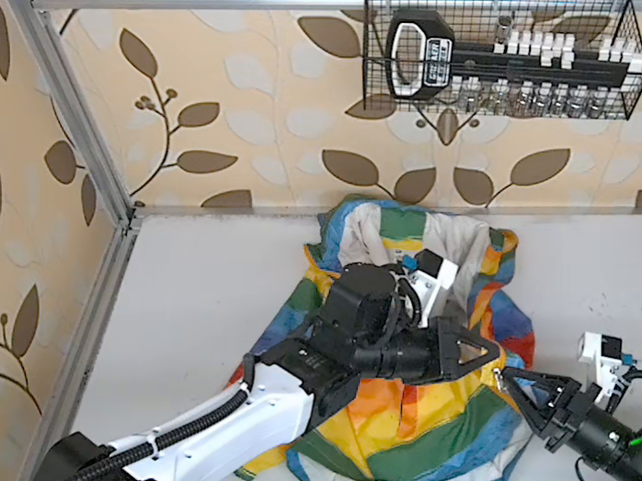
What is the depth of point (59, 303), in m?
1.018
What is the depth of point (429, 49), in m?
0.835
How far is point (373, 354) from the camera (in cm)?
69.1
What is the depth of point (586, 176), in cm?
119.5
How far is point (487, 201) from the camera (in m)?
1.247
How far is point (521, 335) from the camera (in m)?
1.048
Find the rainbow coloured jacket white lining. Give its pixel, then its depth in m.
(455, 443), 0.924 m
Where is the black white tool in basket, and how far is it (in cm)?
(423, 55), 84.4 cm
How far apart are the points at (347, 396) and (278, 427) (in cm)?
8.9
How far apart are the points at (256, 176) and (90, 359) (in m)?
0.410
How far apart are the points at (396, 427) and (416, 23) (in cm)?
52.8
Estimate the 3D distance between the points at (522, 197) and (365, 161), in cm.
29.5
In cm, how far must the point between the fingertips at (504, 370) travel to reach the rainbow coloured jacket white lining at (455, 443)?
18.3
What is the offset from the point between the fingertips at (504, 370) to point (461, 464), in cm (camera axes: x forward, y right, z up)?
11.2, -4.1, -14.1
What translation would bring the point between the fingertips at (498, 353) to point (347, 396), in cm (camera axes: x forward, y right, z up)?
-13.3, -16.4, -2.7
